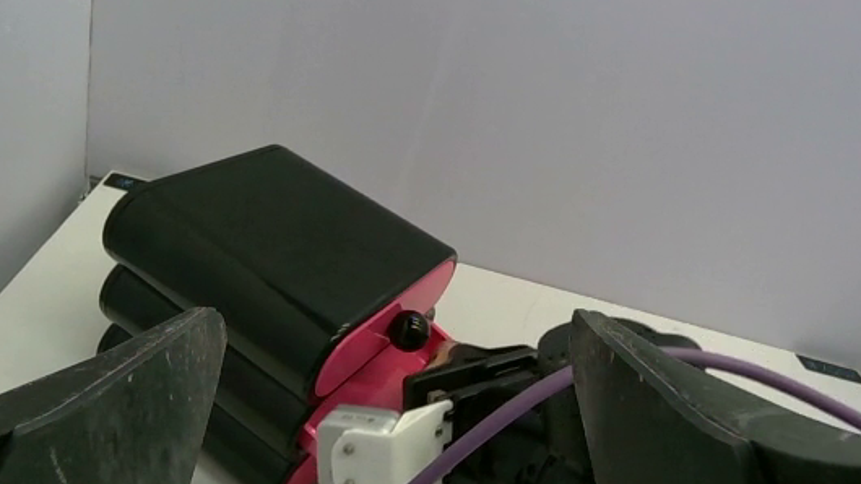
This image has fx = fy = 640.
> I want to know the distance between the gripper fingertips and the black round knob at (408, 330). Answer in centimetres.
roughly 30.4 centimetres
